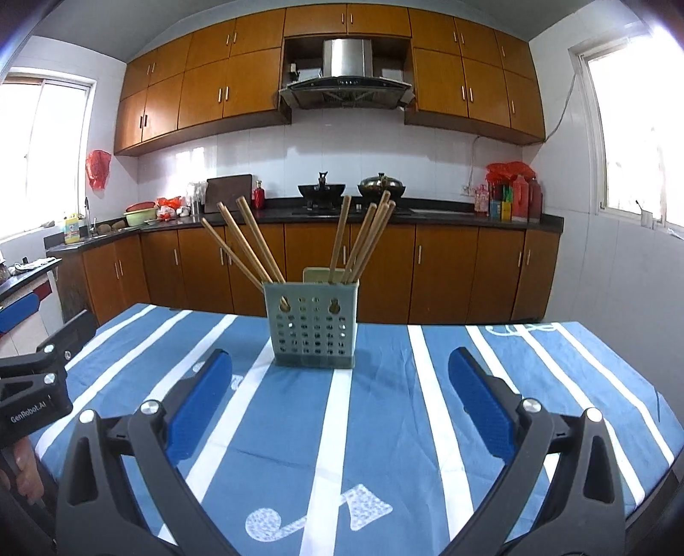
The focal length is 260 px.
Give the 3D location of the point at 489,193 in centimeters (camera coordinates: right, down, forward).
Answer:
(120.1, -69.5, 180.8)

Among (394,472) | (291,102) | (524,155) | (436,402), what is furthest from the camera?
(524,155)

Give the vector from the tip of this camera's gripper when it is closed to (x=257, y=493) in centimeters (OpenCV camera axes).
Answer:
(-8.4, 17.5, 5.5)

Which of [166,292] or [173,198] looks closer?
[166,292]

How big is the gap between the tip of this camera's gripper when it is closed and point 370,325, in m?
0.414

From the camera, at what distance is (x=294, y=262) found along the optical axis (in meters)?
1.547

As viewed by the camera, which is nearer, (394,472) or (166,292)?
(394,472)

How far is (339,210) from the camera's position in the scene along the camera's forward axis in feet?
5.262

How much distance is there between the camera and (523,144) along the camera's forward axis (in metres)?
1.671

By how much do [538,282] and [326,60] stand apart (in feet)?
7.257

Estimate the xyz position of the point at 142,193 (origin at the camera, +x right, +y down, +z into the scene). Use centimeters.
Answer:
(-198.6, -84.7, 196.5)

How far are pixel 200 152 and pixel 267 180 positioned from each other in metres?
0.720

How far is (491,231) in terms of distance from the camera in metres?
1.449

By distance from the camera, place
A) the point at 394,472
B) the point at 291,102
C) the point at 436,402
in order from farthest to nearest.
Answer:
the point at 291,102
the point at 436,402
the point at 394,472

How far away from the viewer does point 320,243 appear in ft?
4.950

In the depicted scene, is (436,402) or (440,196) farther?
(440,196)

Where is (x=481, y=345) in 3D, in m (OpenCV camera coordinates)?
(0.274, 0.130, 0.449)

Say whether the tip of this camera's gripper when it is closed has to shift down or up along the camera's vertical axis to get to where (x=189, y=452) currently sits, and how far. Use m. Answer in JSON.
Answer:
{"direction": "down", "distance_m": 0.023}

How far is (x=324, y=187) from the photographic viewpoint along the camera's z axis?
1.539 m

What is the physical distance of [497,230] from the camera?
144.4cm

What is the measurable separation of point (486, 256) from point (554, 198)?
85.5 centimetres

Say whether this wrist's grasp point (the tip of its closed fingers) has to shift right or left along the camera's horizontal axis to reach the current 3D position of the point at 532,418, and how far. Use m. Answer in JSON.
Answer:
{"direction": "right", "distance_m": 0.058}

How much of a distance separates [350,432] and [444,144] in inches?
84.89

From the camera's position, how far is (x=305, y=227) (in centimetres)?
148.1

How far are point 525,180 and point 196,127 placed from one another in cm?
251.4

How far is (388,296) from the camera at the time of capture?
1.603m

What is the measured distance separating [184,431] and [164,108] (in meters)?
2.351
